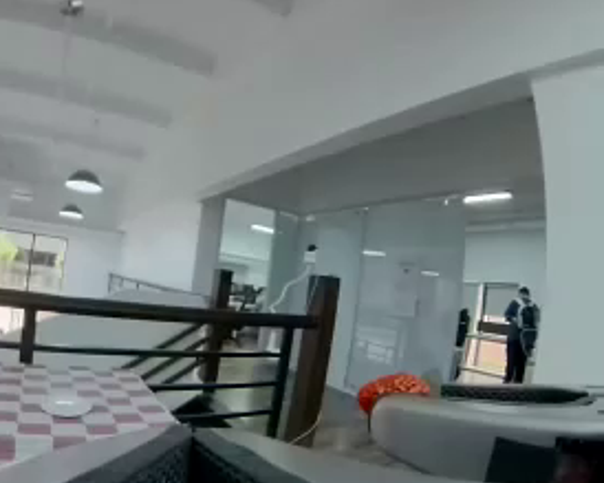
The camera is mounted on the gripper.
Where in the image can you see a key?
This photo doesn't show any key.
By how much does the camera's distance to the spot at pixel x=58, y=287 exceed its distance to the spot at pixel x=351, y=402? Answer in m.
My estimate is 1.71m.
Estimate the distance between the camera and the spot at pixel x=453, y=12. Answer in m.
Looks like 1.73m.
